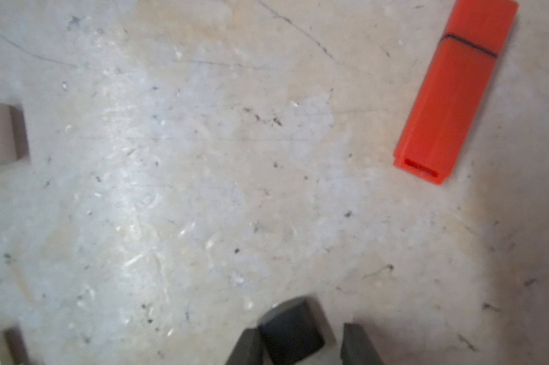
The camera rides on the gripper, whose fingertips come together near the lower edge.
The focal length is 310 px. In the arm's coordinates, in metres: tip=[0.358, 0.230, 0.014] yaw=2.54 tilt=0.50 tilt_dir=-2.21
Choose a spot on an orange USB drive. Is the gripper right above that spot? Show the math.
Orange USB drive: pixel (483, 13)
Where the gripper would land: (301, 353)
Error right in the image ≈ 0.054 m
Error up in the image ≈ 0.098 m
Image right, in the arm's axes = (cos(yaw), sin(yaw)) = (cos(2.54), sin(2.54)) = (-0.824, 0.566)
Image up, in the arm's axes = (-sin(yaw), cos(yaw)) = (-0.566, -0.824)
Move = error right * image right + error up * image up = 0.054 * (-0.824, 0.566) + 0.098 * (-0.566, -0.824) = (-0.100, -0.050) m
Target = tip + move = (0.358, 0.230) + (-0.100, -0.050) = (0.258, 0.180) m
Length of the move = sqrt((-0.100)^2 + (-0.050)^2) = 0.112 m
Lined up (within 0.02 m)? 0.112 >= 0.02, so no
